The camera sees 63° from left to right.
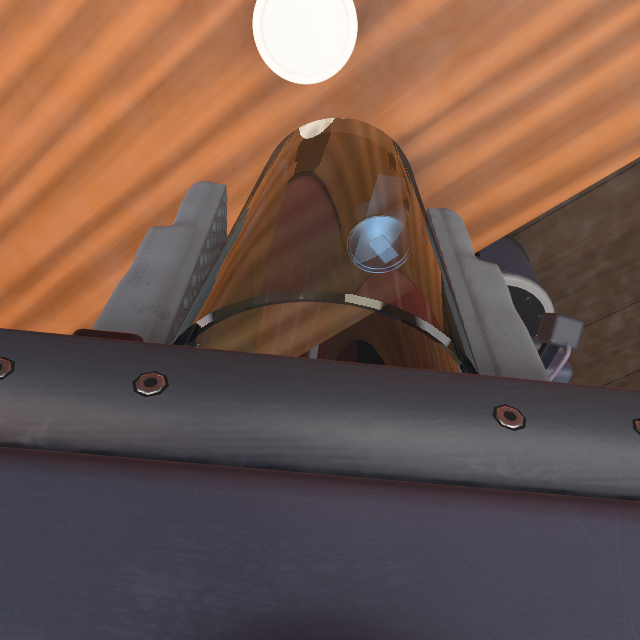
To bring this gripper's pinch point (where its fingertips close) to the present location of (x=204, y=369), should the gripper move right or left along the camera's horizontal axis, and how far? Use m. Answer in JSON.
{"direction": "left", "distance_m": 0.018}

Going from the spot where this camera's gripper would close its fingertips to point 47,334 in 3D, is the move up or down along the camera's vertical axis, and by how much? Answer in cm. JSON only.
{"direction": "down", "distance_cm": 3.2}

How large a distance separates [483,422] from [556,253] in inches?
50.12

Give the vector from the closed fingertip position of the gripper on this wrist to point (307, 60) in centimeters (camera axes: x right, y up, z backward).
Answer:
(-1.0, 15.1, -20.1)

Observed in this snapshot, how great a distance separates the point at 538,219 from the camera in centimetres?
116.6

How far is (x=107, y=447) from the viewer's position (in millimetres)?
64

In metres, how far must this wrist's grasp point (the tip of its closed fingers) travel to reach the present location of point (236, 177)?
0.385

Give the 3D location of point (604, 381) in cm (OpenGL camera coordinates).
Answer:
(80.2, -17.3, -147.2)

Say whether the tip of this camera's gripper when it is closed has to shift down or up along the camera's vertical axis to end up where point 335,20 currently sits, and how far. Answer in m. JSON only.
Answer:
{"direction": "up", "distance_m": 0.169}

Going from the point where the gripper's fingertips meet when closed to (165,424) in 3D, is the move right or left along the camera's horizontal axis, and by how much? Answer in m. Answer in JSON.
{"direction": "left", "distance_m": 0.021}

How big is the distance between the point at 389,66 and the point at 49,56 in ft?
0.972

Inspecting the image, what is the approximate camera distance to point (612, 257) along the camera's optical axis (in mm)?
1222

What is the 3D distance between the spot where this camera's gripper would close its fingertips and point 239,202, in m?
0.396

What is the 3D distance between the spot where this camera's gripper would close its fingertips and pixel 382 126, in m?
0.362

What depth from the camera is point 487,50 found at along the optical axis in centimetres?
44.4

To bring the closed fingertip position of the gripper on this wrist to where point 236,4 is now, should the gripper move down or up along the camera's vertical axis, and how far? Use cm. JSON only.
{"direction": "up", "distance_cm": 22.9}

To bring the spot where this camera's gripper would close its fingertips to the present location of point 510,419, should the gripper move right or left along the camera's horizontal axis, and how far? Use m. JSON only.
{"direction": "right", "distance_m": 0.025}

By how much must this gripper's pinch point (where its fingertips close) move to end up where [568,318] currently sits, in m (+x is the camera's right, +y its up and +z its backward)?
(0.188, -0.028, -0.236)

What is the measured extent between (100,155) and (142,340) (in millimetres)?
483

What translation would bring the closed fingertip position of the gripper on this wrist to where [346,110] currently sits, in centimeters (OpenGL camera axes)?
(2.3, 16.2, -31.6)
